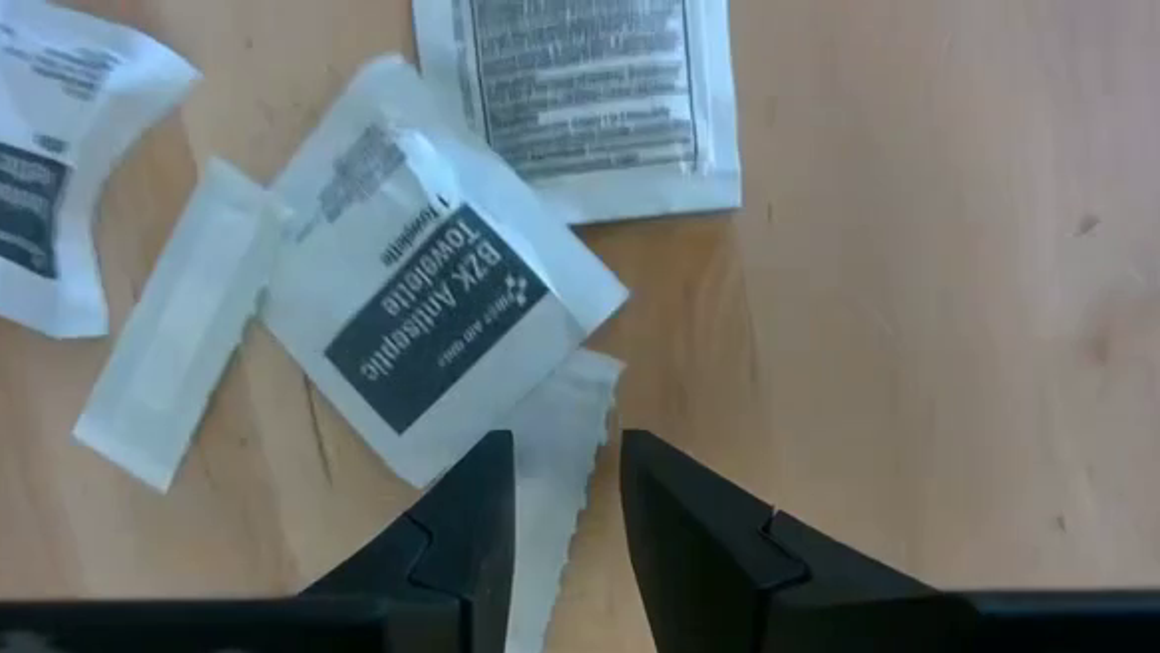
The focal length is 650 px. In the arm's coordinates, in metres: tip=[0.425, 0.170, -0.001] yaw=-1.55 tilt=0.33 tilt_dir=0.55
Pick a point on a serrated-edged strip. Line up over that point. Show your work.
Serrated-edged strip: pixel (560, 407)
Going straight down, the gripper lands at: (584, 461)
Gap right in the picture ≈ -0.005 m
Gap up in the picture ≈ 0.009 m
Picture right, in the arm's axes = (cos(yaw), sin(yaw)) = (cos(-1.55), sin(-1.55)) = (0.021, -1.000)
Picture up, in the arm's axes = (-sin(yaw), cos(yaw)) = (1.000, 0.021)
Move = gap right · picture right + gap up · picture up = -0.005 · (0.021, -1.000) + 0.009 · (1.000, 0.021) = (0.009, 0.005) m
Target = tip + move = (0.425, 0.170) + (0.009, 0.005) = (0.434, 0.175) m
Distance to move = √(0.009² + 0.005²) = 0.010 m
Lined up before the move (within 0.02 m)? 0.010 < 0.02, so yes
